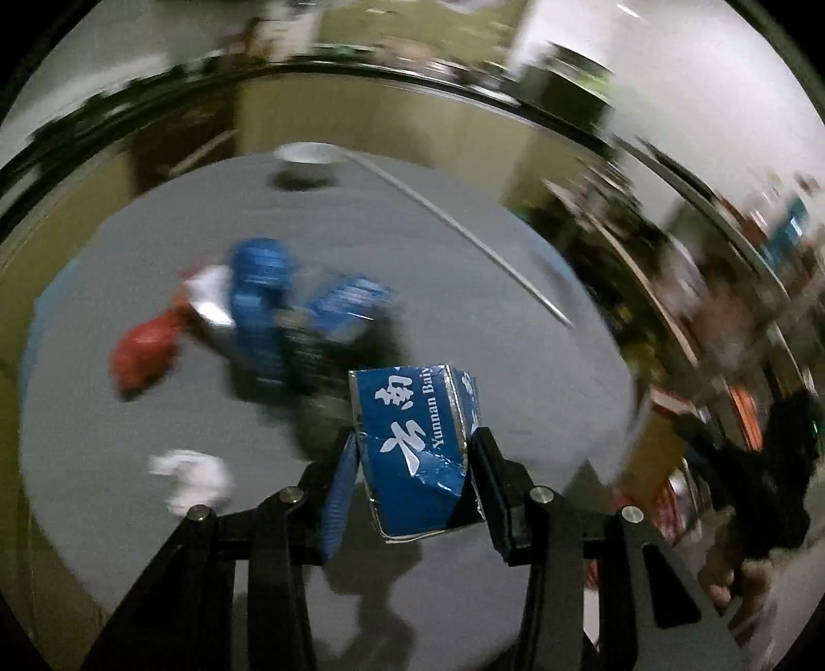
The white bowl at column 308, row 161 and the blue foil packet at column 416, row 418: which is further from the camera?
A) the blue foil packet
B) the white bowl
B
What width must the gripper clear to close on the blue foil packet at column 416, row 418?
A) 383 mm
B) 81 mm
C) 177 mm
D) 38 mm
D
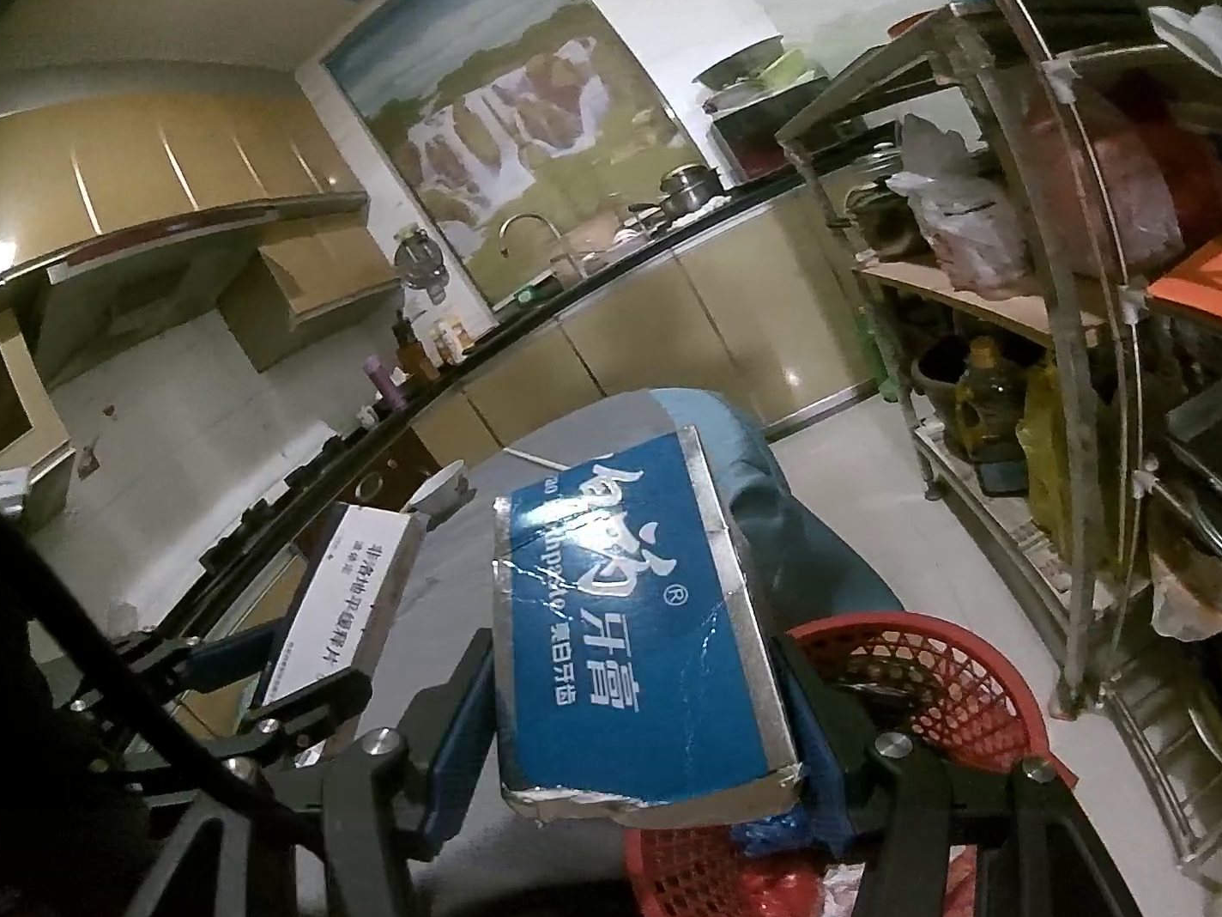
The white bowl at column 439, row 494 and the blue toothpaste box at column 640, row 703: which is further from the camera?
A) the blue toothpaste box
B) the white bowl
B
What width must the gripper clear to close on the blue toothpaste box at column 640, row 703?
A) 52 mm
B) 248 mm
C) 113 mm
A
